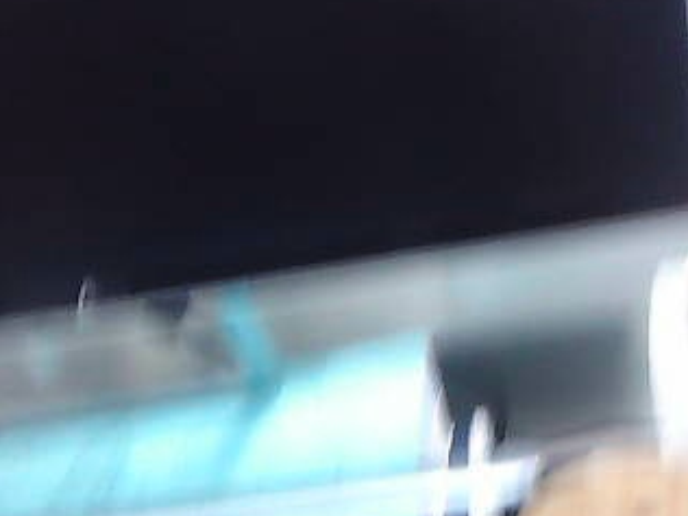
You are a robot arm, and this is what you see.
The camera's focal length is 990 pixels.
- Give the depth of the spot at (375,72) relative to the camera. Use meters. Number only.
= 0.404
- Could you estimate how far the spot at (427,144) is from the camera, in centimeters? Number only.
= 41.1
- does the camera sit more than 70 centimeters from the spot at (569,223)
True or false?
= False.
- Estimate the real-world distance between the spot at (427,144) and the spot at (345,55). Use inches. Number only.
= 2.0
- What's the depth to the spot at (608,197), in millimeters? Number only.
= 410
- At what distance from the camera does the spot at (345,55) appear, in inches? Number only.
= 15.9
